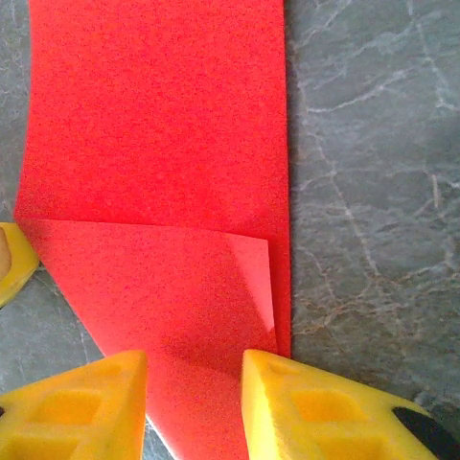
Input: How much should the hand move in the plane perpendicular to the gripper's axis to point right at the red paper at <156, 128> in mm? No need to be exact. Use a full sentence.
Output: You point straight at the red paper at <156, 128> after moving 11 mm to the left and 52 mm up.
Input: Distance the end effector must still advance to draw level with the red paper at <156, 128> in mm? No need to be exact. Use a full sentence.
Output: The gripper's remaining advance to be level with the red paper at <156, 128> is 32 mm.
